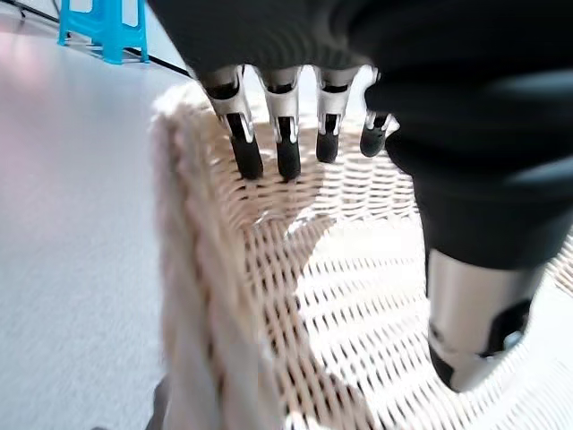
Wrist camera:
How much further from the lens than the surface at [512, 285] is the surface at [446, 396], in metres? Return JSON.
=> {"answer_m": 0.097}
